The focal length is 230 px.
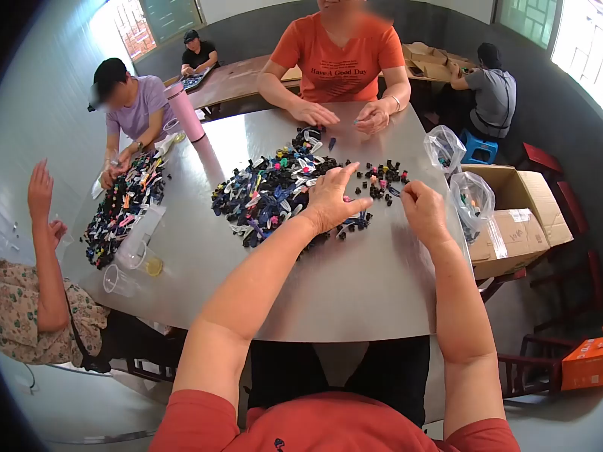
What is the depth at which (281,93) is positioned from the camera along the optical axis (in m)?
0.636

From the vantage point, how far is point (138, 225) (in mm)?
557

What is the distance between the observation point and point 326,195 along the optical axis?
377mm

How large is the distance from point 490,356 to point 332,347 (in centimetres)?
39.0

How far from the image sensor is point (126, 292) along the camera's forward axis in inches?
19.40

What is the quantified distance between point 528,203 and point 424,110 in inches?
66.94

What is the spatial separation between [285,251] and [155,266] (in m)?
0.362

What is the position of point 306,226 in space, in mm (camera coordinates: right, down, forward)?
(8, 1, 357)

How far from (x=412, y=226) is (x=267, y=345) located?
1.431 feet

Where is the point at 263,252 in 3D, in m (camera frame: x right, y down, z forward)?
(-0.053, 0.036, 0.322)

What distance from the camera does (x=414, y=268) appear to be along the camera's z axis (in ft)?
1.302

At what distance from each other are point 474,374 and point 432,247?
0.702 ft

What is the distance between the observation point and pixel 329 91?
0.744 meters

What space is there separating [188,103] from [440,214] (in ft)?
2.476

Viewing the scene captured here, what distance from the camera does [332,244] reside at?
1.437 ft

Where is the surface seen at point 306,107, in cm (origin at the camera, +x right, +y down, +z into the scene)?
(0.6, -33.1, 59.3)

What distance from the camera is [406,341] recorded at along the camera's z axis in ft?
1.523

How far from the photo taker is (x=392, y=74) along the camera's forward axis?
62.1cm
